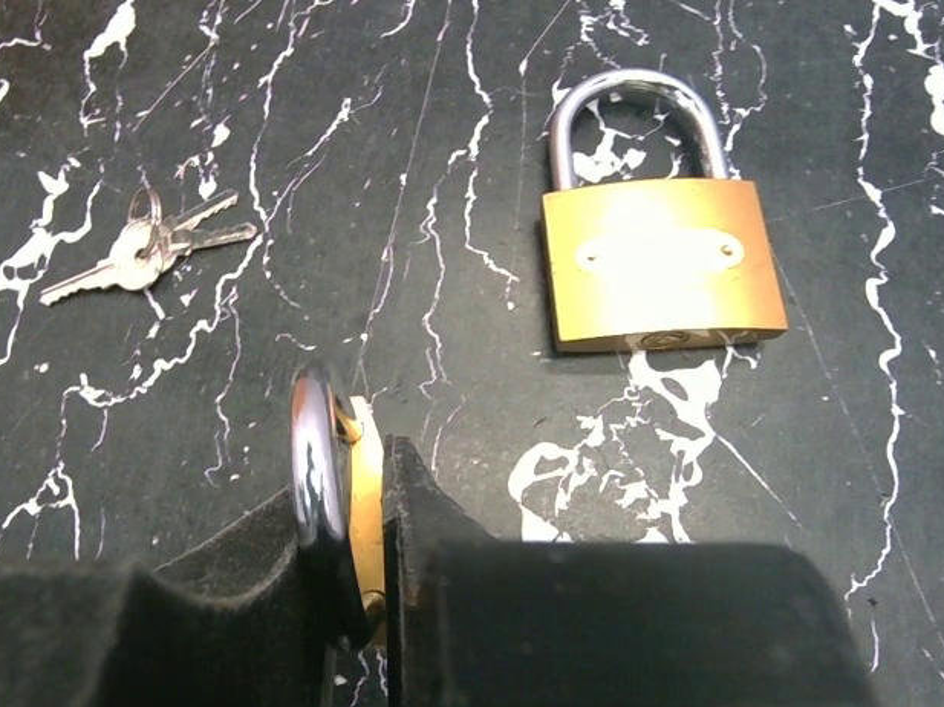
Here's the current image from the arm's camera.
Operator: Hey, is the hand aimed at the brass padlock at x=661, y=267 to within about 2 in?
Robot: No.
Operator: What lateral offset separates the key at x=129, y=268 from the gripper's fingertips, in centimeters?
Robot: 8.1 cm left.
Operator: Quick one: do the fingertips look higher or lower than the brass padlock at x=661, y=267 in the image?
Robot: Lower.
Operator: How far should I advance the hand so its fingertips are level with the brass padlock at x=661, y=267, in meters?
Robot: Approximately 0.067 m.
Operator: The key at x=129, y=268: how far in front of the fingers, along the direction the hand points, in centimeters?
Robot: Approximately 8.8 cm.
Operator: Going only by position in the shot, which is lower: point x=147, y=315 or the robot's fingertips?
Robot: The robot's fingertips.
